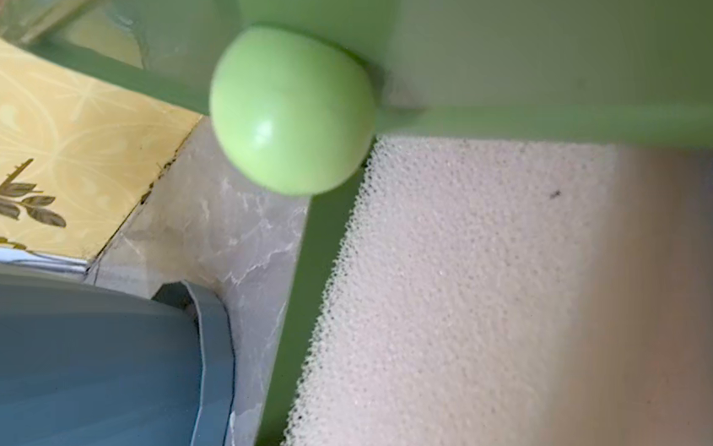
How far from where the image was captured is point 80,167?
555 millimetres

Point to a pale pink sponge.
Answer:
(495, 376)

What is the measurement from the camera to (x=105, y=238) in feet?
2.165

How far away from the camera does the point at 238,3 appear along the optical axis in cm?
7.8

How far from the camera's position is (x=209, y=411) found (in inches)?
13.39

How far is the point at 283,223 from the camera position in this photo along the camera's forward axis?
33.6 centimetres

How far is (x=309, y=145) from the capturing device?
0.081 metres

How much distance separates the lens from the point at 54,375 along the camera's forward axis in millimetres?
303

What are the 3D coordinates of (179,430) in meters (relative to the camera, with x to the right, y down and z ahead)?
(-0.100, 0.114, 0.341)

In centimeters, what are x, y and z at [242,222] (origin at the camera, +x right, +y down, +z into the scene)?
(-6.8, 0.2, 37.9)

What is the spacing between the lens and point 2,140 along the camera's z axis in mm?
521
